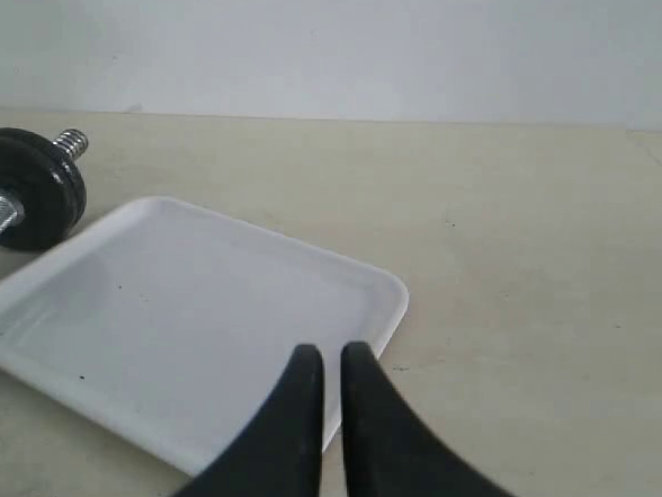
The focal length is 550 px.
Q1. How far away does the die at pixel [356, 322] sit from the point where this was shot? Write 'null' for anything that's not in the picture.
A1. null

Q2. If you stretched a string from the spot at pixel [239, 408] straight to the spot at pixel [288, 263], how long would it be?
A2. 5.4 in

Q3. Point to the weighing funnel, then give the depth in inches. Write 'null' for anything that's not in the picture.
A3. null

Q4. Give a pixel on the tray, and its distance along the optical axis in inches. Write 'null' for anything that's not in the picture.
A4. [181, 312], 15.0 in

